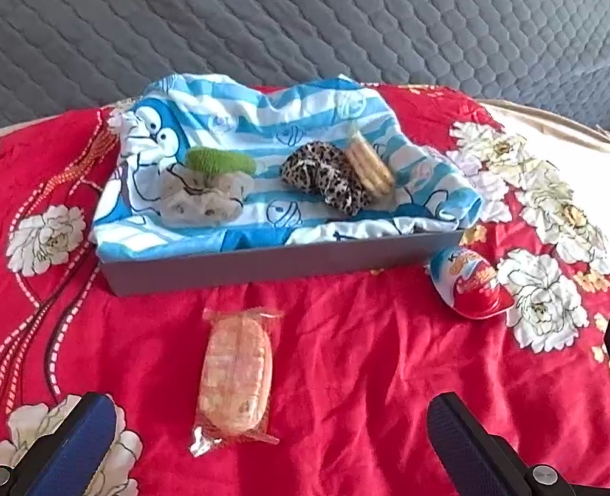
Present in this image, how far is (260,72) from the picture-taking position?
2.037 feet

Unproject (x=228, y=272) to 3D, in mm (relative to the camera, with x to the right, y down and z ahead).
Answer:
(-58, 18, 281)

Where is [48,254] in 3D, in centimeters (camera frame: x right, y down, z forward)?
(-23.3, 0.1, 28.6)

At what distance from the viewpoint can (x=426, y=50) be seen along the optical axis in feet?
2.195

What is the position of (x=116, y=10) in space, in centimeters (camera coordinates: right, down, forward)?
(-30.2, -41.2, 48.1)

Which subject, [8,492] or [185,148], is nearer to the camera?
[8,492]

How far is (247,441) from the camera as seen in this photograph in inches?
7.95

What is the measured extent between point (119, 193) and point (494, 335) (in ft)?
1.097

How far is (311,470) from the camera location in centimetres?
19.0

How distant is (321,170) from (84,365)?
0.843 feet

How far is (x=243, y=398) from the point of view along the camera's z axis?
0.205 m

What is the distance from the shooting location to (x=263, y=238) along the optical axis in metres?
0.272

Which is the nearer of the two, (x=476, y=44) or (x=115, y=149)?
(x=115, y=149)

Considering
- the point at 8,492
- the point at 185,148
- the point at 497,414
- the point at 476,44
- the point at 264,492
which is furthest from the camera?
the point at 476,44

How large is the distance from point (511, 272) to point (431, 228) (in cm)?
9.5

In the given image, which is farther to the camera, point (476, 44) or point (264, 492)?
point (476, 44)

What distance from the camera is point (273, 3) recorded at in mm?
554

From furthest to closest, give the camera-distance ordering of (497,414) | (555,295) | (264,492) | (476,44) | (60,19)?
(476,44) → (60,19) → (555,295) → (497,414) → (264,492)

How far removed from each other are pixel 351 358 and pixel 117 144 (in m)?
0.381

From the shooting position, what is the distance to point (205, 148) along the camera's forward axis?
30.3 centimetres

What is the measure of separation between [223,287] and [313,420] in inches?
5.07

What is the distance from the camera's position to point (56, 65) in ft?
1.618

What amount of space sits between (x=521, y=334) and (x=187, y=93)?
0.403 metres
